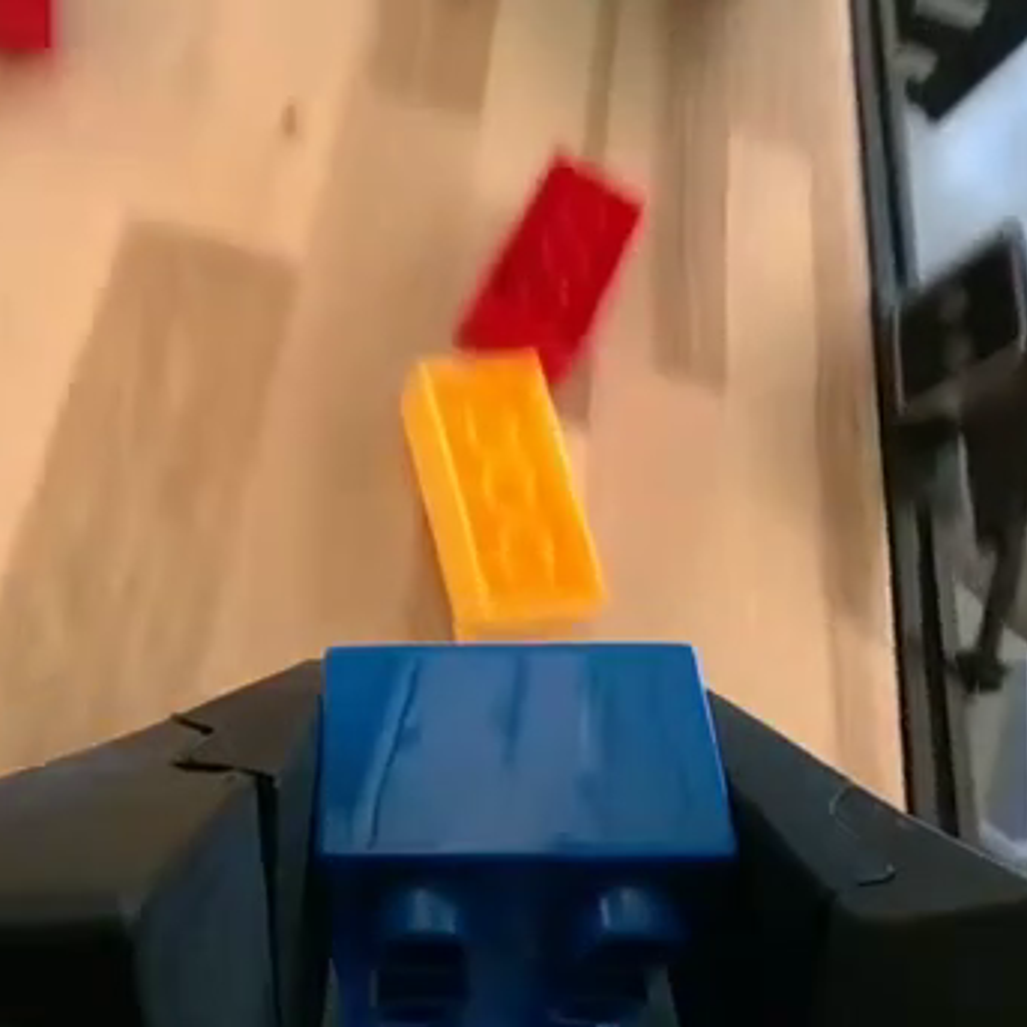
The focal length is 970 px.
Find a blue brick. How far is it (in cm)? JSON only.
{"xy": [516, 785], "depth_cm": 7.5}
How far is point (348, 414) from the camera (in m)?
0.26
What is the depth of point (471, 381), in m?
0.24
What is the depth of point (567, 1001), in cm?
7.8
